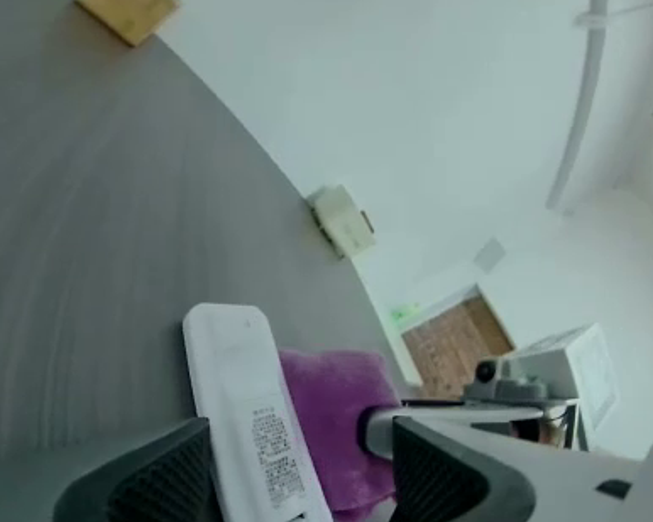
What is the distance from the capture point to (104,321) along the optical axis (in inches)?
3.06

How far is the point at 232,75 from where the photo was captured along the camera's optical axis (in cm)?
50.1

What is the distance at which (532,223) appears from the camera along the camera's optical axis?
62.83 inches

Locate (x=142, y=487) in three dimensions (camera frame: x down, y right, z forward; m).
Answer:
(0.049, -0.040, 0.034)

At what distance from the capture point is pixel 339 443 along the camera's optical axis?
0.314 feet

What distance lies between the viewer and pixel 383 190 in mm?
937

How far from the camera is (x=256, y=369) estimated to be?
110 millimetres

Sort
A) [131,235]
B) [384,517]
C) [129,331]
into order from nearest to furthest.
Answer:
[129,331] → [131,235] → [384,517]

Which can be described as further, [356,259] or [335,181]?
[356,259]

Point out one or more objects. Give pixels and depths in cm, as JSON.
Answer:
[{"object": "remote control", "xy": [249, 436], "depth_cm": 8.5}]

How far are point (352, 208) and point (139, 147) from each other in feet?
2.06

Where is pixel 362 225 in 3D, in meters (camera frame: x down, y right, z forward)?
(-0.111, 0.113, 0.796)

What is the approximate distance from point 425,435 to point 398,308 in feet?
5.93

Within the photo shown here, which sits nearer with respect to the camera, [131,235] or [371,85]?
[131,235]

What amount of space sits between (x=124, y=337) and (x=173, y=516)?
0.07 metres

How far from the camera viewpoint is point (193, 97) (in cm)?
36.0

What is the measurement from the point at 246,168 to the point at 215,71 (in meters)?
0.30

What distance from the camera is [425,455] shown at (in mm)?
59
